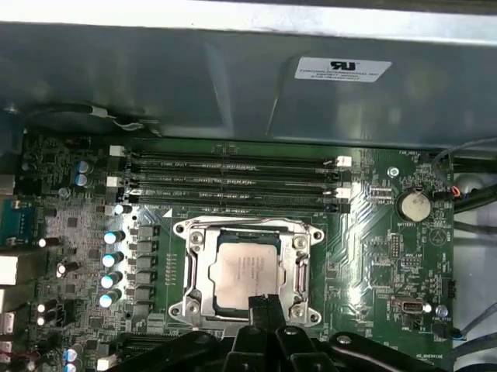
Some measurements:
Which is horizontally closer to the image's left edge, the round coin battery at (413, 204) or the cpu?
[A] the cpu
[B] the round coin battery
A
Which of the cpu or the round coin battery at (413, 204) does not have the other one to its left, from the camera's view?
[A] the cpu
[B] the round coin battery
A
